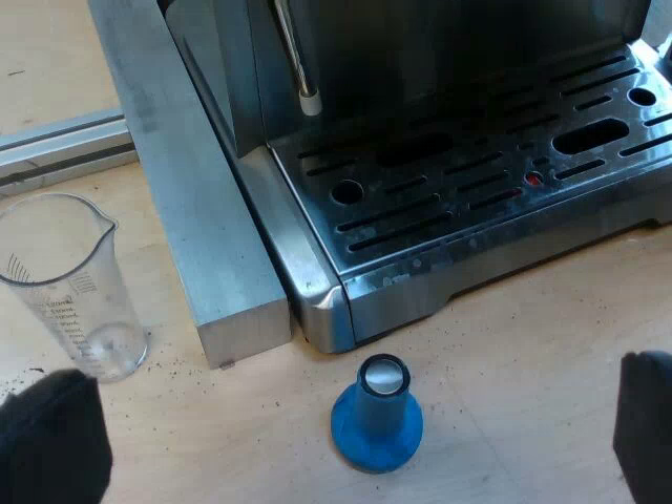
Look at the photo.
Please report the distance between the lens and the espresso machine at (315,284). The camera is 34.4 centimetres from the espresso machine at (315,284).
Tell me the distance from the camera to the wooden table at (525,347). I'd say 39.0 centimetres.
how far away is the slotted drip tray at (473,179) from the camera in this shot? Roughly 39.1 centimetres from the viewpoint.
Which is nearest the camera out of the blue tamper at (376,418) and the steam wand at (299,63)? the blue tamper
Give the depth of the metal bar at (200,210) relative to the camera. The camera is 37.5 centimetres from the metal bar at (200,210).
